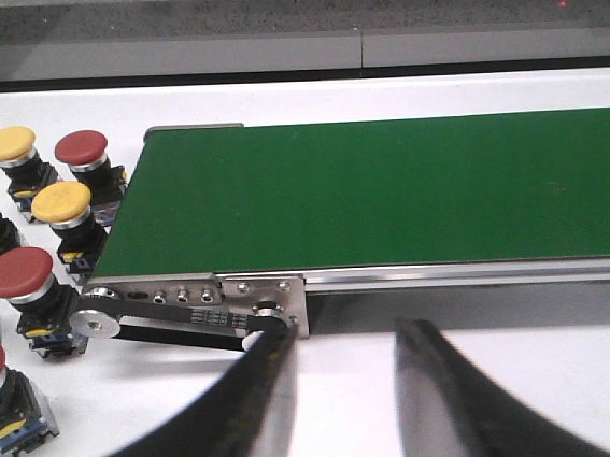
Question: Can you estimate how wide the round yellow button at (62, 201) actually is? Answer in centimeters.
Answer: 3.7

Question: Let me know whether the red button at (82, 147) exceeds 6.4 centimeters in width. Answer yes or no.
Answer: no

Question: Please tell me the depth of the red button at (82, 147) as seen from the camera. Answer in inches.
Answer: 15.8

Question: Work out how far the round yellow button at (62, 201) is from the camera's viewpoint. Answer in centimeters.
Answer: 35.9

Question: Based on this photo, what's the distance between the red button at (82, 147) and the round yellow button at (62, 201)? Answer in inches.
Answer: 2.3

